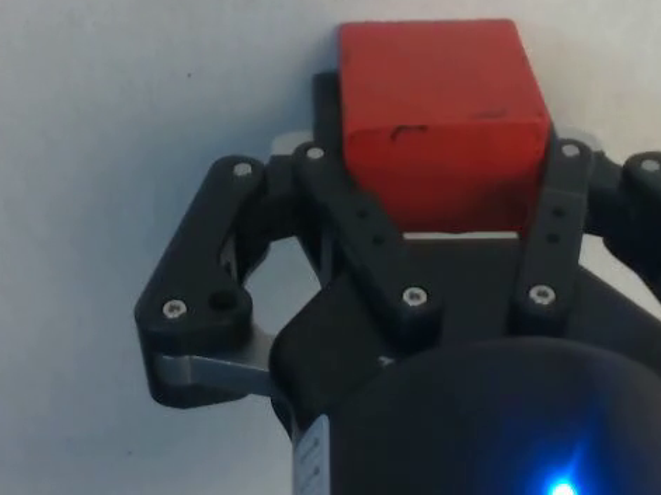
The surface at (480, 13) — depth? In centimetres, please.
Approximately 23.9 centimetres.
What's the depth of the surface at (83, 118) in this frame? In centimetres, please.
I'd estimate 26.1 centimetres.
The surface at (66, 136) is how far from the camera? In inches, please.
Somewhere near 10.5 inches.
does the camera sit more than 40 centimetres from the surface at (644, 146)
no
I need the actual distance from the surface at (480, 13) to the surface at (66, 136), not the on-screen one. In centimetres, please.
Estimated: 13.1 centimetres.
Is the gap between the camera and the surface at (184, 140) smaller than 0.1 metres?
no
